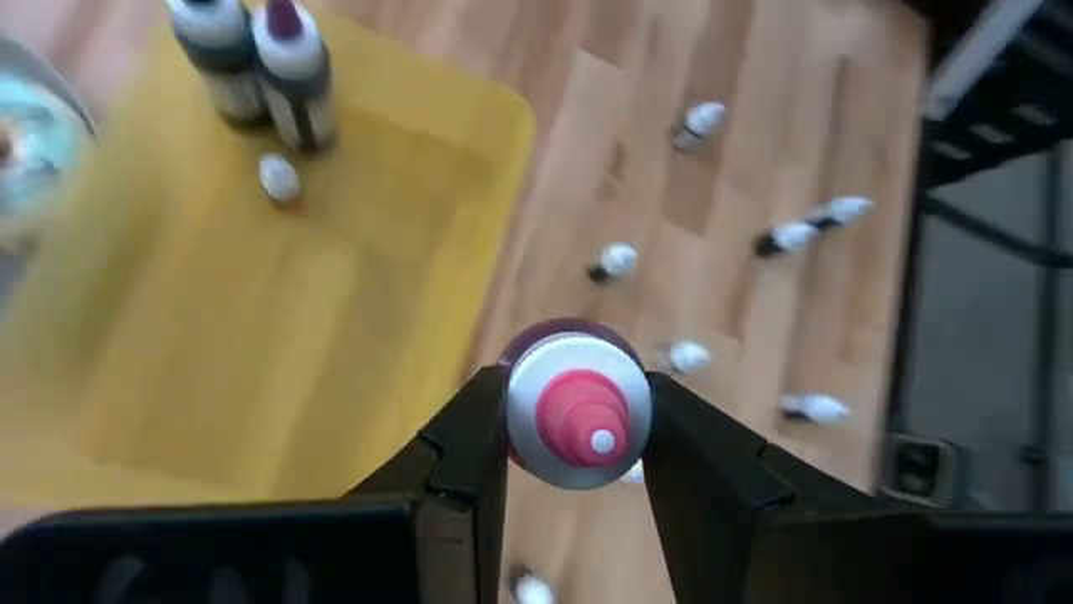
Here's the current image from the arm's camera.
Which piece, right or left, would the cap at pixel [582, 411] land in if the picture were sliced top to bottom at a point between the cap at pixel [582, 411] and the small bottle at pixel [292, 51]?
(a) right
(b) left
(a) right
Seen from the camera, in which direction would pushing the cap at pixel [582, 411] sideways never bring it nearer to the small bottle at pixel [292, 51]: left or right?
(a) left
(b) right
(b) right
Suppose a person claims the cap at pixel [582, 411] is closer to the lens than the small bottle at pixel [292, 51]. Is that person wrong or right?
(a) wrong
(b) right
(b) right
